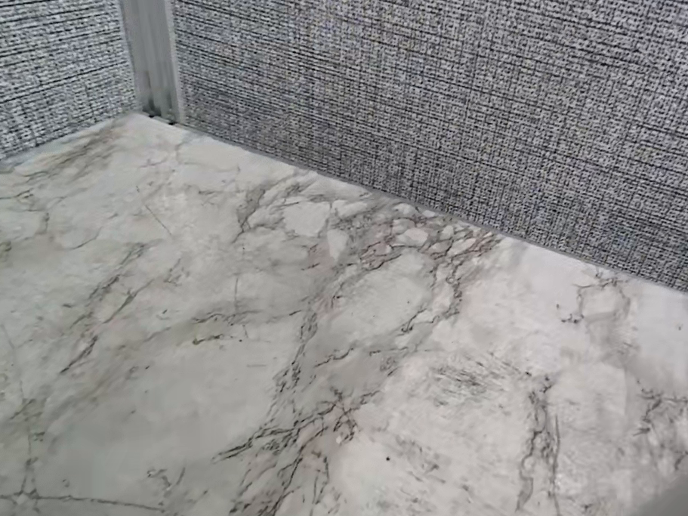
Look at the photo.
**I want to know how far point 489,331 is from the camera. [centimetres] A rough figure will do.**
35 cm

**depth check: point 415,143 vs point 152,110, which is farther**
point 152,110

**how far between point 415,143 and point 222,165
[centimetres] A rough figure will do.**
19 cm

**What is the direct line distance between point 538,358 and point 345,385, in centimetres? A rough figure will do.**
13 cm

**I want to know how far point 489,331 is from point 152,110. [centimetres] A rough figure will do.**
47 cm

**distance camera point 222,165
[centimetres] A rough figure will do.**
50 cm

